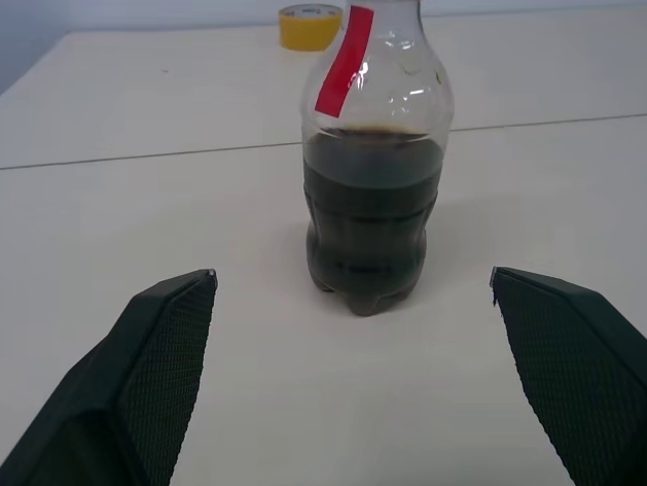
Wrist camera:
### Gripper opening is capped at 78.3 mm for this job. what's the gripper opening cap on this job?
78.3 mm

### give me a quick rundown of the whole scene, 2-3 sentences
A clear bottle partly filled with dark liquid stands on a white tabletop, with a red strip stuck on its upper part. A yellow roll of tape sits behind it near the back of the table. Two dark gripper fingers come in from the lower left and right, open and not holding anything.

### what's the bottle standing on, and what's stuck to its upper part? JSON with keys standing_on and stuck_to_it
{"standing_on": "white tabletop", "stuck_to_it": "red strip"}

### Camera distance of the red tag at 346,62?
Approximately 155 mm.

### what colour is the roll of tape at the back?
yellow

